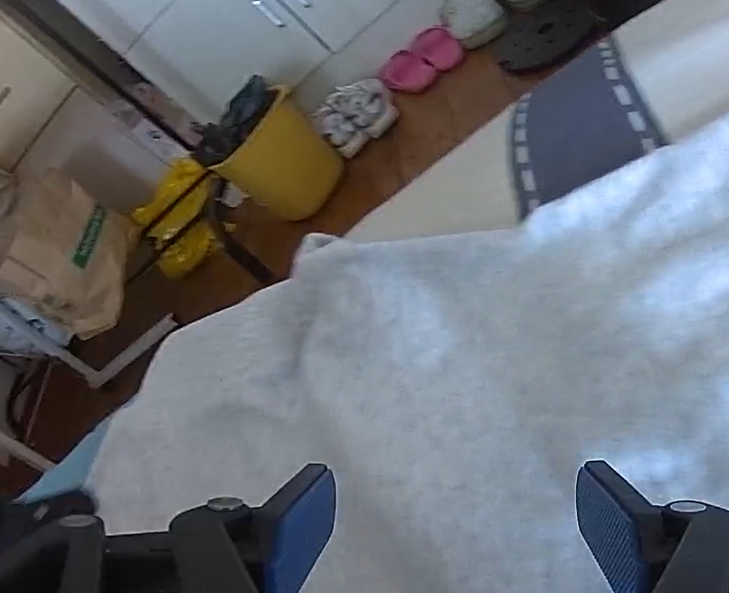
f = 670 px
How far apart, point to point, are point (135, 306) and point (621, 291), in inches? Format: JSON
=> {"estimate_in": 66.5}
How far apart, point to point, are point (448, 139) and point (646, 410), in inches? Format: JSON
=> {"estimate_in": 43.9}
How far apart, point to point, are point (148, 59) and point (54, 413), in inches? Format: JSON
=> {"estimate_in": 34.4}
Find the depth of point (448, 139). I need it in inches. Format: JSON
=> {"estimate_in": 48.3}
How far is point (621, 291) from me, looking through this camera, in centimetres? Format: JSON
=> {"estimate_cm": 18.8}
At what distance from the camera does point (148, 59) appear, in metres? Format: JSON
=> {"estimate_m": 1.479}
